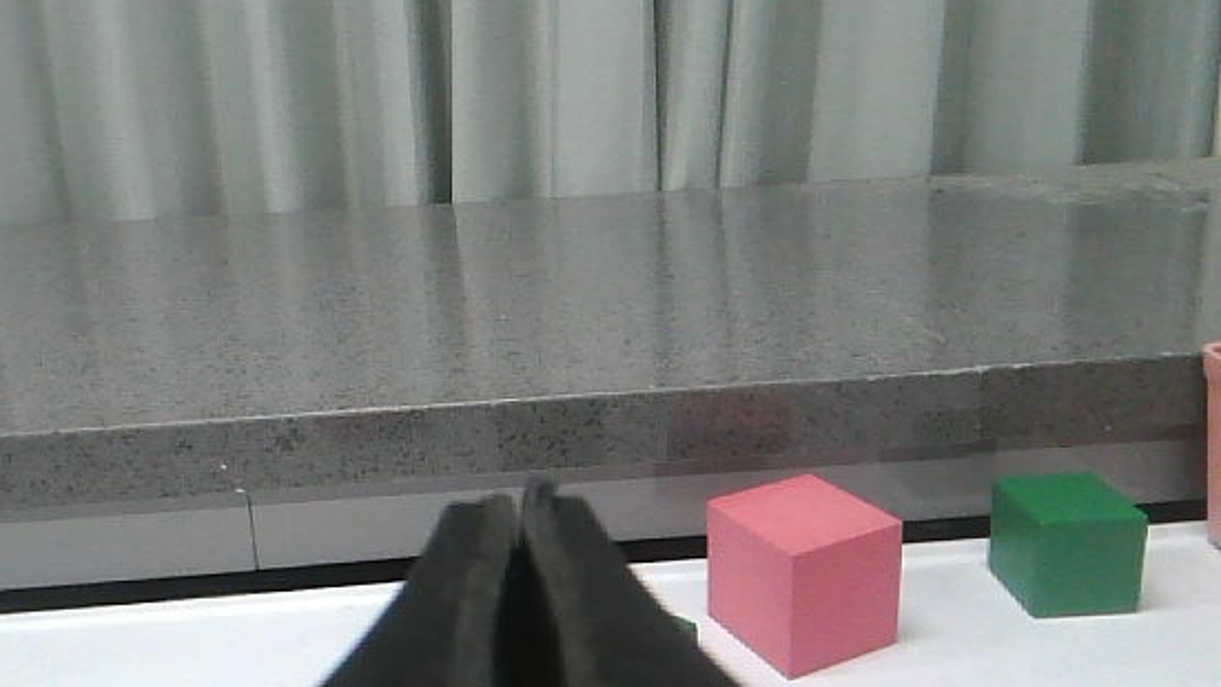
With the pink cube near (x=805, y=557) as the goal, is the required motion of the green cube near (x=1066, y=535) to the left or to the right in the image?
Left.
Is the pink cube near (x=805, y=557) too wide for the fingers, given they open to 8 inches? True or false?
False.
